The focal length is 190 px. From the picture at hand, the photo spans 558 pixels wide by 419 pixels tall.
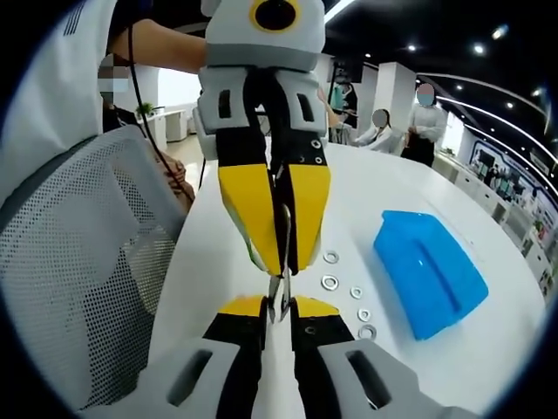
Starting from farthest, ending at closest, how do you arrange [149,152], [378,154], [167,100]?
[167,100] > [378,154] > [149,152]

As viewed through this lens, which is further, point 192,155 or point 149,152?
point 192,155

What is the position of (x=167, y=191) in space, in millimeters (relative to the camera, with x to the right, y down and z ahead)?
(-159, -31, 224)

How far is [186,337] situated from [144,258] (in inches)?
4.67

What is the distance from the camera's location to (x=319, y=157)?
85mm

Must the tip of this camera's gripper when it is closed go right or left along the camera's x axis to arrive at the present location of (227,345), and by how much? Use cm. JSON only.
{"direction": "left", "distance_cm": 2.3}

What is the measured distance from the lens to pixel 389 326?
13.3 cm

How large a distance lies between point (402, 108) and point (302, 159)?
15.490 feet

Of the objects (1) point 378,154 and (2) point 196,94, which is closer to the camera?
(1) point 378,154

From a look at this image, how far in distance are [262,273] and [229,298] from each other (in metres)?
0.04

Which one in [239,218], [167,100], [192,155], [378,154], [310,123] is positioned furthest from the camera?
[167,100]

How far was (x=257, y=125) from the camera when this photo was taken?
0.275 feet

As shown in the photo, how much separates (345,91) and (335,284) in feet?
7.26

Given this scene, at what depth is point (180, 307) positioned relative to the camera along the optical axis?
0.13 metres

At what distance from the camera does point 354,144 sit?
6.900 feet

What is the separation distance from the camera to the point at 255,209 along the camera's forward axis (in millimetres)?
71

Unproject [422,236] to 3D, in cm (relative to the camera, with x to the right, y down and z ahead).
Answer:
(23.4, 3.7, 23.6)

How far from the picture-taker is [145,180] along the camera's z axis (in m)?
0.19

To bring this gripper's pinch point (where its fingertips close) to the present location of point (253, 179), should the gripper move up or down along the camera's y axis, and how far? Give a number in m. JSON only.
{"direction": "up", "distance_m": 0.076}

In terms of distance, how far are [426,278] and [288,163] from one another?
0.559 ft

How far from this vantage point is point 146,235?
19.0cm

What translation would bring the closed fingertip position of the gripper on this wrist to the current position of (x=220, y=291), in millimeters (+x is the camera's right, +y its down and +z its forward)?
(-61, 12, 32)

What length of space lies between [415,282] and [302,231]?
159mm

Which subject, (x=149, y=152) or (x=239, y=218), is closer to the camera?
(x=239, y=218)

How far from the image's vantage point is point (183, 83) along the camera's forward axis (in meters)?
3.14

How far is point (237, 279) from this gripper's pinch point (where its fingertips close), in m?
0.07

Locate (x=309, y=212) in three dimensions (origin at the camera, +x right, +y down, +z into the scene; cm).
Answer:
(1.2, -0.1, 7.7)
